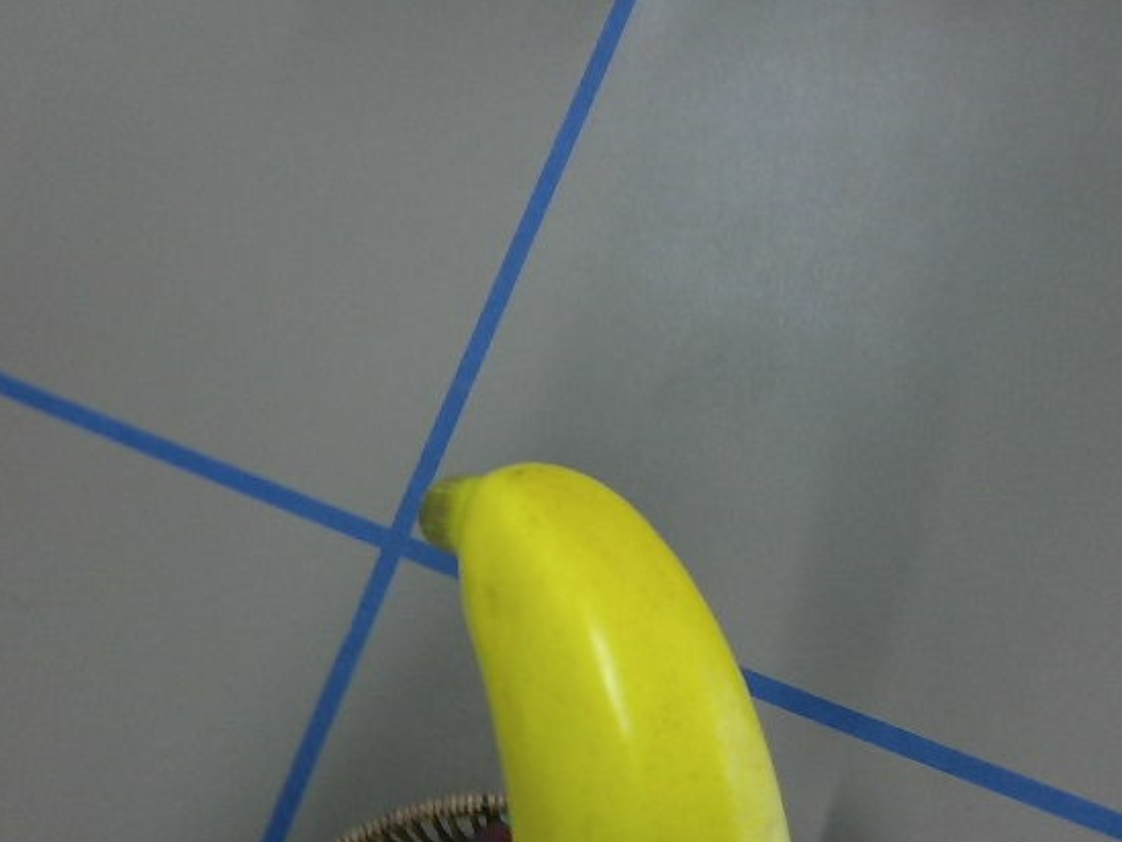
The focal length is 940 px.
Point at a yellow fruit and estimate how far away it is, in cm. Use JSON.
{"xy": [650, 832], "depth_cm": 13.0}
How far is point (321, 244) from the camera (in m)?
0.474
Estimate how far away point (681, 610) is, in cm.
14.9
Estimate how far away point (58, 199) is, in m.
0.498
